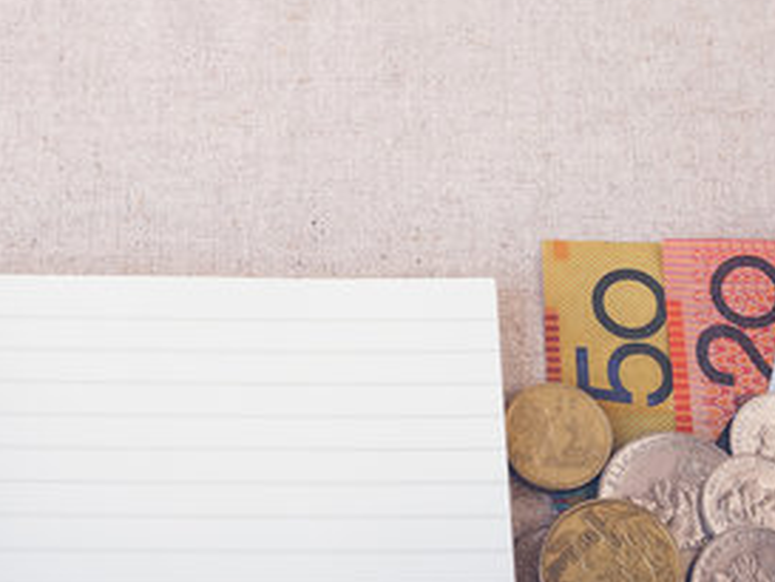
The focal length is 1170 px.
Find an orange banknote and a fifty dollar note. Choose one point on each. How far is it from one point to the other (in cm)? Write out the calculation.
Orange banknote: at (725, 322), depth ≈ 22.6 cm
Fifty dollar note: at (611, 330), depth ≈ 22.4 cm
Difference across the image ≈ 2.2 cm
Depth difference = 22.6 − 22.4 = 0.2 cm
Total distance = √(difference across the image² + depth difference²) = √(2.2² + 0.2²) = 2.2 cm
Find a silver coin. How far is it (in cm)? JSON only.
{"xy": [665, 481], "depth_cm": 21.5}
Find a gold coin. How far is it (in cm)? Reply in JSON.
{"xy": [611, 572], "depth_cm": 20.6}
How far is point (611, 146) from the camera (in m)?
0.235
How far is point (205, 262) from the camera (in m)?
0.226
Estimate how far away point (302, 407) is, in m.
0.209
